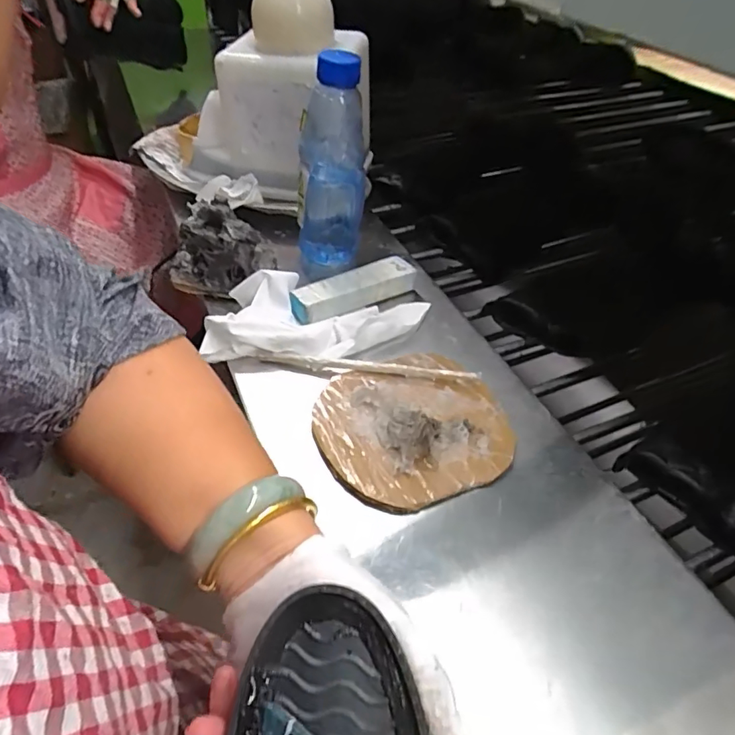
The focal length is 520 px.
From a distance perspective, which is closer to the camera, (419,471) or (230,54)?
(419,471)

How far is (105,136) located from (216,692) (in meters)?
1.779

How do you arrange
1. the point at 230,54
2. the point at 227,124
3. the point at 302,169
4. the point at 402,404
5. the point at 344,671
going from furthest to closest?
the point at 227,124, the point at 230,54, the point at 302,169, the point at 402,404, the point at 344,671

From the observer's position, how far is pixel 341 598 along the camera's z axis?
20.8 cm

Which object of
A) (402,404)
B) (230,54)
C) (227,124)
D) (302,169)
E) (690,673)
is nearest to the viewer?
(690,673)

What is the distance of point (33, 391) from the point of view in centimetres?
22.8

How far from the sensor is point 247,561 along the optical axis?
25.2cm

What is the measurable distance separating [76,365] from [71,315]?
0.024m

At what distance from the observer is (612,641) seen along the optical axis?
0.331m

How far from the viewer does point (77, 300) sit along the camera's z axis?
25.4 cm

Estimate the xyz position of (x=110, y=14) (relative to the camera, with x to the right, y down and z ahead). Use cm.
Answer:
(-40.2, -55.3, 81.9)

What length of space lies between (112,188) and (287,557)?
963mm

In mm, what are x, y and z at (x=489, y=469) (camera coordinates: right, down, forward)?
(92, 77, 396)

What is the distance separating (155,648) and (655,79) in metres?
1.393

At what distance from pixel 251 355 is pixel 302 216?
0.179 metres

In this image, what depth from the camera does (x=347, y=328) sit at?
49.0cm

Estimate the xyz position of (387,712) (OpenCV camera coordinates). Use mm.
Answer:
(8, 131, 199)

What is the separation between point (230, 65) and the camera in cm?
57.9

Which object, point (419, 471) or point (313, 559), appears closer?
point (313, 559)

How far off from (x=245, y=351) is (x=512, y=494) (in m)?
0.259

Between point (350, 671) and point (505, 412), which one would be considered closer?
point (350, 671)

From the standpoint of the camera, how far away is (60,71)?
1537mm

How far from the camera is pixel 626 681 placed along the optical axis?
0.324 metres
